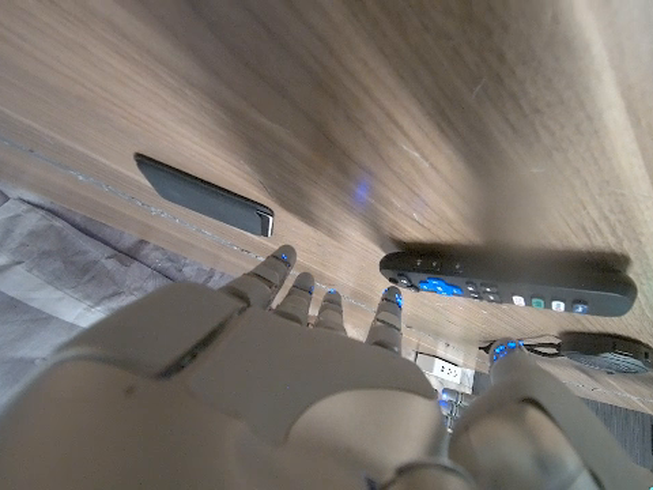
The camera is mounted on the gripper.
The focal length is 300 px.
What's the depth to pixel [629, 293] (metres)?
Estimated at 0.126 m.

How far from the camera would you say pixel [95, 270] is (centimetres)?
52.6 cm, roughly.

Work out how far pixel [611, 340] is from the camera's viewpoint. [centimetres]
It's roughly 21.8 cm from the lens.

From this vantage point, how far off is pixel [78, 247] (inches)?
20.4 in, roughly.

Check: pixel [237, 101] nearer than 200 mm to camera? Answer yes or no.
yes

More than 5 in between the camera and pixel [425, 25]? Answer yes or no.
no

